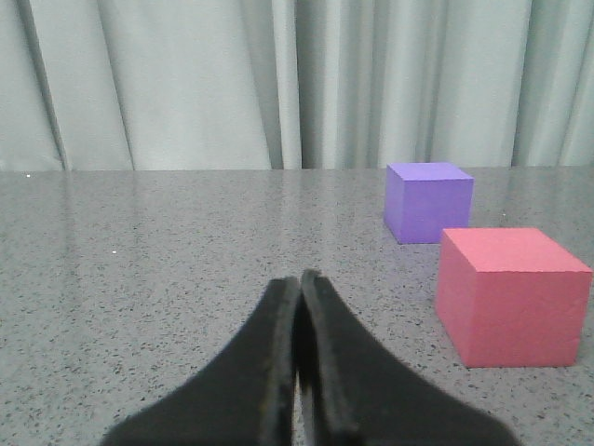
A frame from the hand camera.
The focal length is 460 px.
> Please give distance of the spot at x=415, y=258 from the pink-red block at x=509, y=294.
0.143 m
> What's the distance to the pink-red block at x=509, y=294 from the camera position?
0.240 m
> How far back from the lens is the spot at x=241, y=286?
0.340 m
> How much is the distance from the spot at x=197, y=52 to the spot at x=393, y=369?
0.600 m
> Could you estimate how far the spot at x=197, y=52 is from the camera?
0.598 m
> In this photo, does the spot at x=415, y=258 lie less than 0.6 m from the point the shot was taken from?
yep
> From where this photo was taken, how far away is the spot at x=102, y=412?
0.227 m
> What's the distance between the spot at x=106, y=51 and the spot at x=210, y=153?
0.186 m
